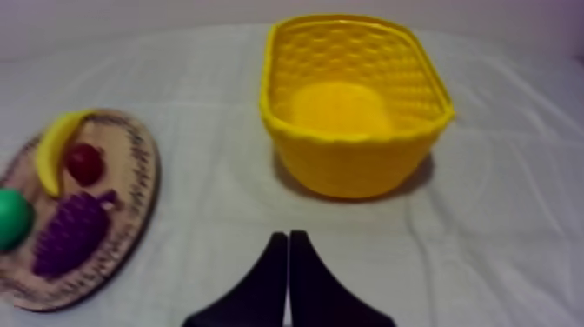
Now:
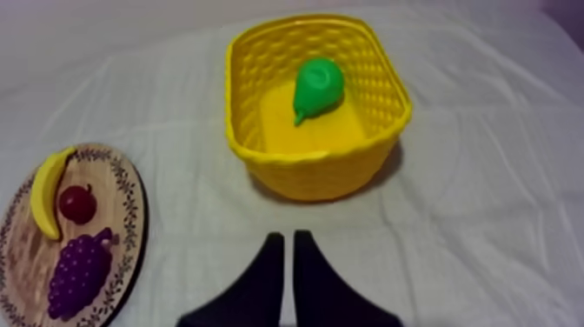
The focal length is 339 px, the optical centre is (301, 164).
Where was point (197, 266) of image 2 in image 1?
[202, 248]
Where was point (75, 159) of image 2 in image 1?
[90, 121]
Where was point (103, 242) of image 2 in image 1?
[106, 205]
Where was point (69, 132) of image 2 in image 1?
[91, 98]
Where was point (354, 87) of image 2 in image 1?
[390, 95]
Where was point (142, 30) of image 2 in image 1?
[183, 15]
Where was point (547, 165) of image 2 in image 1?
[573, 198]
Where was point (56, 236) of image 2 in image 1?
[56, 193]
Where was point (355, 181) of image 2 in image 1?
[386, 181]
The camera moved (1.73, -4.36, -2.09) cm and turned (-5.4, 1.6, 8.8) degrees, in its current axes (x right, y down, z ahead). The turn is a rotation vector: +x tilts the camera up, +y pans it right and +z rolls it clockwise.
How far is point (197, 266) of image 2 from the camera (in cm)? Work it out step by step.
Match in image 1: (202, 248)
Lens distortion: too large to triangulate
Estimated depth ≈ 34.8 cm
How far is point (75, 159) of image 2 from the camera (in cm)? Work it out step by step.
Match in image 1: (90, 121)
Lens distortion: too large to triangulate
Estimated depth ≈ 43.8 cm
